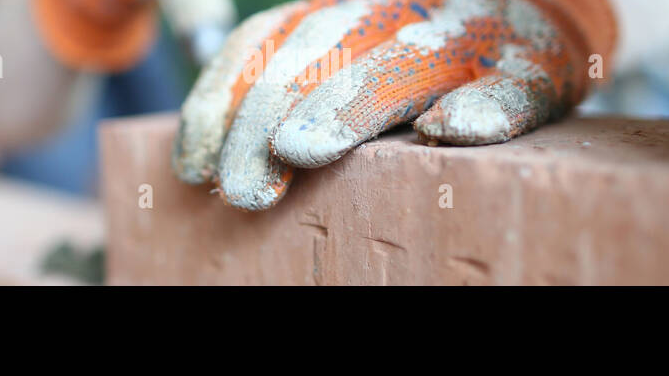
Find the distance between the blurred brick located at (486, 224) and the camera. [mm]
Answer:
335
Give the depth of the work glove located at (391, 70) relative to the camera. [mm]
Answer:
367
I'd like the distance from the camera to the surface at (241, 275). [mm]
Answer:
421
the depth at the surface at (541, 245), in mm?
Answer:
322
